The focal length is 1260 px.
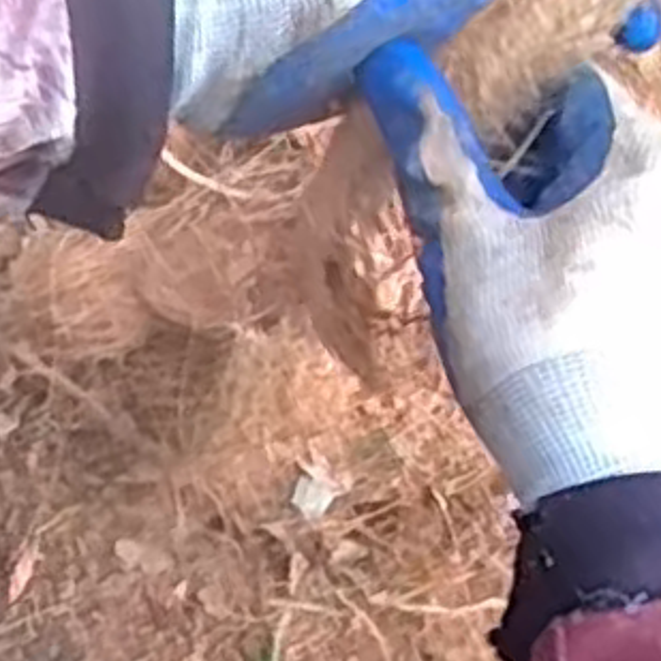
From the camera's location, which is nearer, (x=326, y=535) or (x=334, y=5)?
(x=334, y=5)

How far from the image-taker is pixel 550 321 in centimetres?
30.6

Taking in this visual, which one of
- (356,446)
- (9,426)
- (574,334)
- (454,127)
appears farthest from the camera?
(9,426)

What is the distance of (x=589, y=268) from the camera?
30.9 centimetres

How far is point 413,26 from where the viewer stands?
0.332 m

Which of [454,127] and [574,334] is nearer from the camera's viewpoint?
[574,334]

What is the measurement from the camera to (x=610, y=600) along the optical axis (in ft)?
0.908

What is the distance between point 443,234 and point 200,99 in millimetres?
80

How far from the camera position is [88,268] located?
0.699 meters

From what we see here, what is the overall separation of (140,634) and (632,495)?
0.461m

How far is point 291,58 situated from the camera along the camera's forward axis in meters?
0.333

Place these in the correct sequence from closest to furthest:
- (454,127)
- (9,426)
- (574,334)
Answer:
(574,334)
(454,127)
(9,426)

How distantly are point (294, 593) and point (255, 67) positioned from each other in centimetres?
40.0

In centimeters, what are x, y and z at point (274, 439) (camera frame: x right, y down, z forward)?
(-2.8, 5.4, 63.5)

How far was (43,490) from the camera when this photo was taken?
27.93 inches

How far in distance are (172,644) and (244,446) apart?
134mm

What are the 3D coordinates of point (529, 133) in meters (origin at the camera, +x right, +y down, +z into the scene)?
(0.056, -0.055, 0.348)

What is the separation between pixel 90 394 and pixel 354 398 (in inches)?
6.55

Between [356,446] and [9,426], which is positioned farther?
[9,426]

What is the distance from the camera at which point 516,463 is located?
12.04 inches

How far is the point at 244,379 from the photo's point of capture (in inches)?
25.00

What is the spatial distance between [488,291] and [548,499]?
5.4 centimetres

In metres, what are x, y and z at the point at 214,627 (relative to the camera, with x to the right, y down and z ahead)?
(-0.062, 0.161, 0.693)
